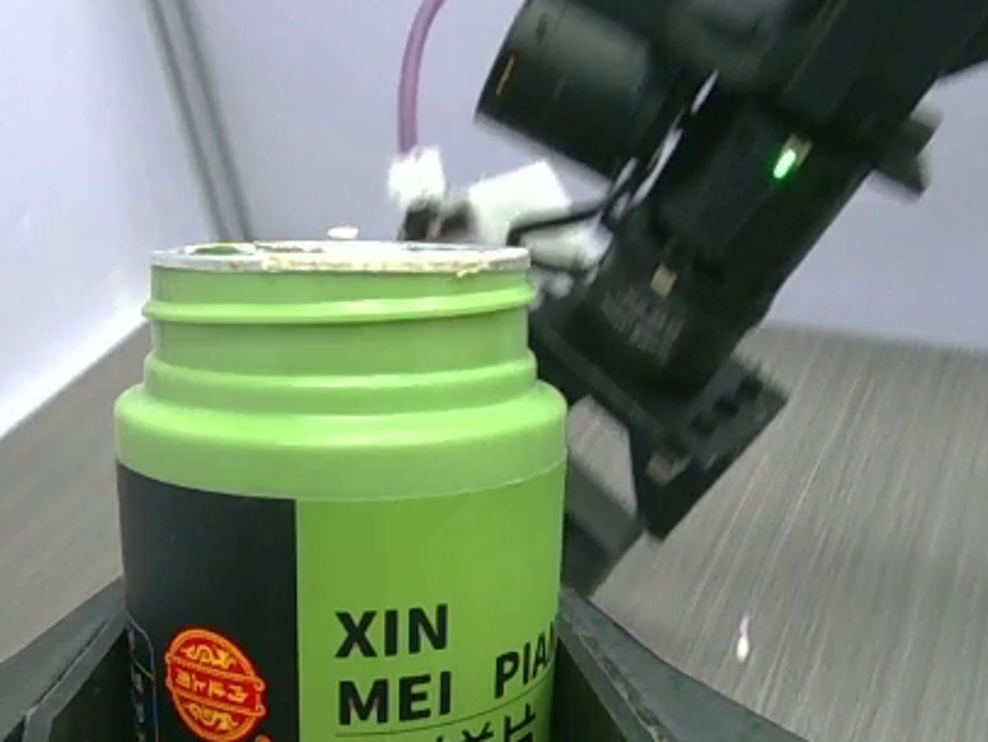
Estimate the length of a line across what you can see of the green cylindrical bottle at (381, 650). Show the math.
True size ~ 4.3 cm
Edges: (132, 650), (553, 650)
Size in the image = 553 - 132 = 421 px
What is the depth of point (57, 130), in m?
0.830
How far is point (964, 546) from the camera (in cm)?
53.3
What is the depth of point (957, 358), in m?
0.653
